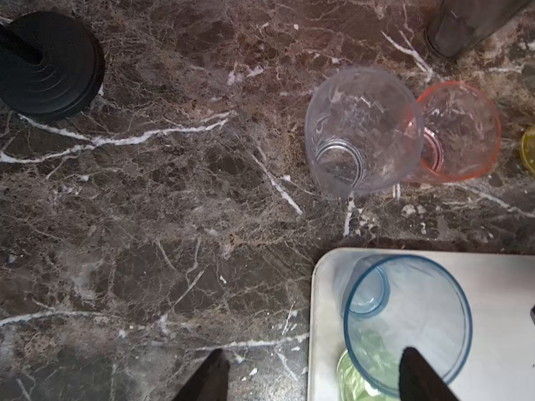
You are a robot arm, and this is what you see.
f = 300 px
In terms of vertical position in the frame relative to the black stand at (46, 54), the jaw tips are further down.
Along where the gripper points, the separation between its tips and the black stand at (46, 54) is 0.290 m.
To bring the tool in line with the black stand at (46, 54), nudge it left.
